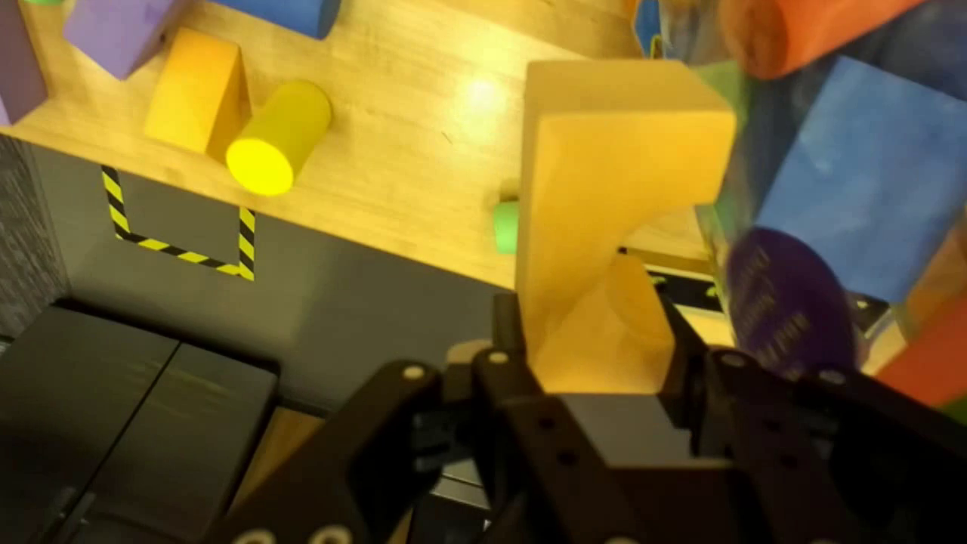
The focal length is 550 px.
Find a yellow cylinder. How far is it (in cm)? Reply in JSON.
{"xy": [270, 149], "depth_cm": 31.0}
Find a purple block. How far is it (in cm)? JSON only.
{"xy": [115, 29], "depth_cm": 30.4}
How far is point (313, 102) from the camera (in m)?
0.348
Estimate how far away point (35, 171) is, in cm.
157.8
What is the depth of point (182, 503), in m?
1.710
